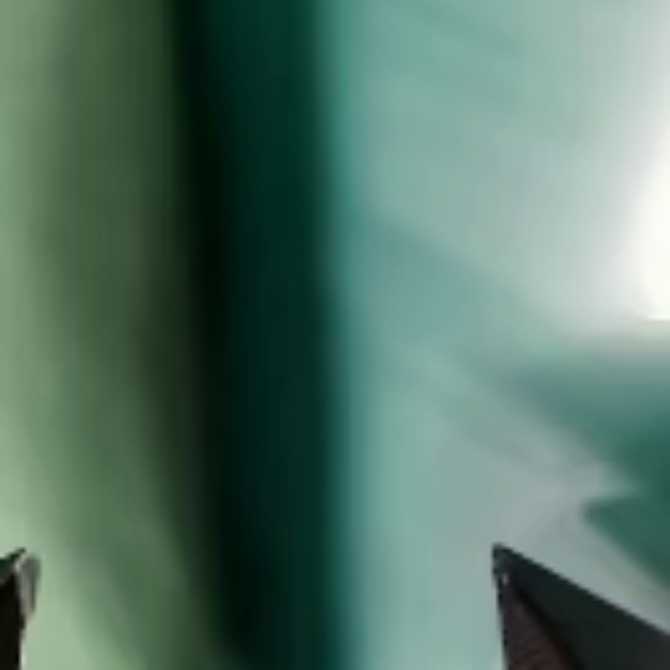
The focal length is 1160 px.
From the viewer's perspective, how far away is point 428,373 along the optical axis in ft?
0.435

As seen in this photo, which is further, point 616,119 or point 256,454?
point 256,454

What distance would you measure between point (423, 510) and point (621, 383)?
1.24 inches

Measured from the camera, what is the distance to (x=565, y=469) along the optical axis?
0.407ft

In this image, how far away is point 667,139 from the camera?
0.357 feet

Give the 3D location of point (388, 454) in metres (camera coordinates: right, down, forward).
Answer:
(0.006, 0.014, 0.140)

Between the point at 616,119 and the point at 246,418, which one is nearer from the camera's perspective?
the point at 616,119

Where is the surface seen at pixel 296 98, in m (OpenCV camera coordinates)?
(-0.004, -0.027, 0.135)

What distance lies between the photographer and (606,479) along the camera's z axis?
0.398ft

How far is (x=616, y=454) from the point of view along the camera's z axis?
0.393 ft

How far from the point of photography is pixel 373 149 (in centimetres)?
13.0

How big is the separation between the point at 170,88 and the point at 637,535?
0.077 metres

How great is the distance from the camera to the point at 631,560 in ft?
0.400

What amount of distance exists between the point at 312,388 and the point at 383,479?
1.4 cm

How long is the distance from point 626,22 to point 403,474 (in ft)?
0.184

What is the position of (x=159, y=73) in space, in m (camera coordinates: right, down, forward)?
(-0.022, -0.033, 0.147)

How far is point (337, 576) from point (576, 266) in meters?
0.055

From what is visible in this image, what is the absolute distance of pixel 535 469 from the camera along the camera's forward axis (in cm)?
12.7

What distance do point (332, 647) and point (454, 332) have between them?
0.166 ft

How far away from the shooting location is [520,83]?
0.117 meters
